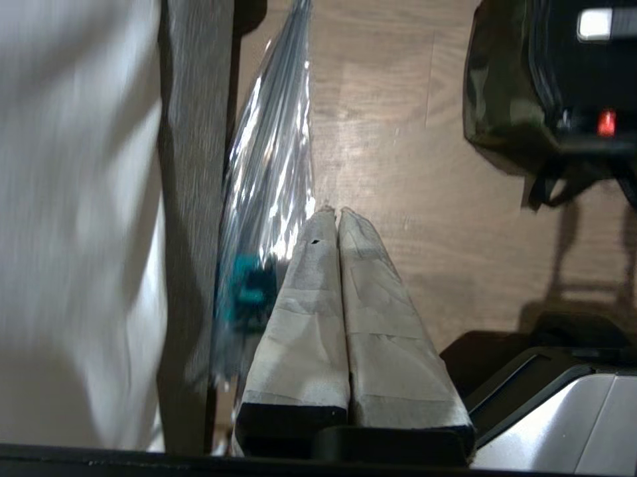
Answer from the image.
The estimated distance from the point at (x=69, y=350) to the camouflage bag seen at (x=507, y=106) is 500 millimetres.
The estimated distance from the point at (x=158, y=50) to the point at (x=579, y=300) is 632 millimetres.
The estimated distance from the point at (x=215, y=163) to the point at (x=217, y=416) is 381 millimetres.
The estimated distance from the point at (x=101, y=301) to the point at (x=62, y=31) is 122 millimetres.
